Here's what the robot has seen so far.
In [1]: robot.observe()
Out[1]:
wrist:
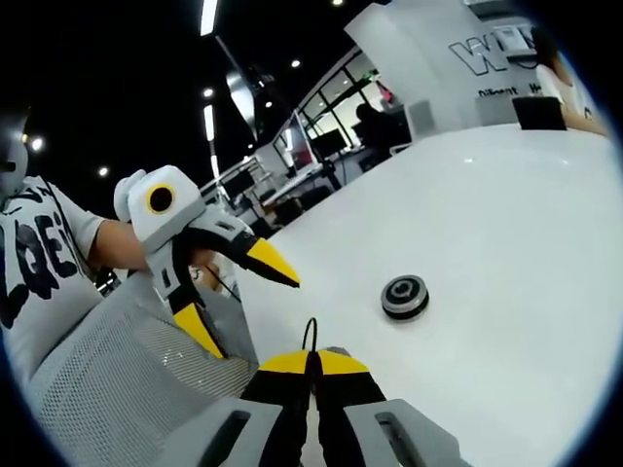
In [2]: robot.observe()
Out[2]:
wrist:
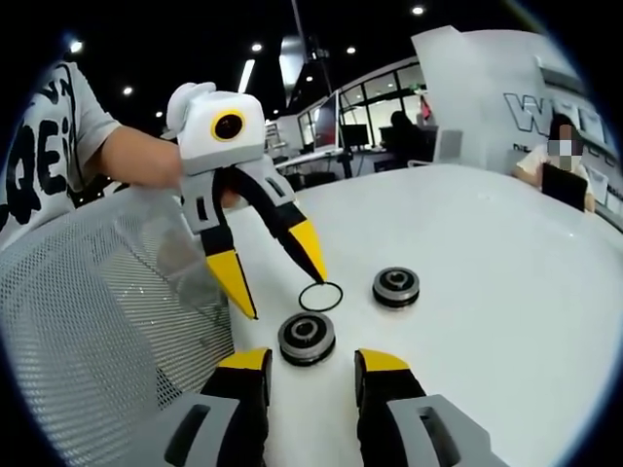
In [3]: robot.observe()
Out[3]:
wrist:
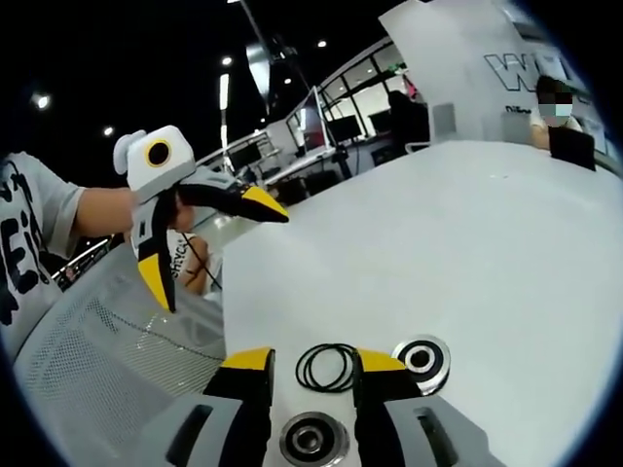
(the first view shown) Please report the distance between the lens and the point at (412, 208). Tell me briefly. The depth at the point at (412, 208) is 32.1 centimeters.
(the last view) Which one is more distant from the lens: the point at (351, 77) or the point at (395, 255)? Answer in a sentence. Between the point at (351, 77) and the point at (395, 255), the object deeper in the scene is the point at (351, 77).
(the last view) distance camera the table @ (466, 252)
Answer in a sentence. The table @ (466, 252) has a depth from the camera of 18.5 centimeters.
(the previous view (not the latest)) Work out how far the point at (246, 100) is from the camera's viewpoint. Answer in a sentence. The point at (246, 100) lies at roughly 12.5 centimeters from the camera.
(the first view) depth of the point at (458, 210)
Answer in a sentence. In camera coordinates, the point at (458, 210) has a depth of 24.3 centimeters.
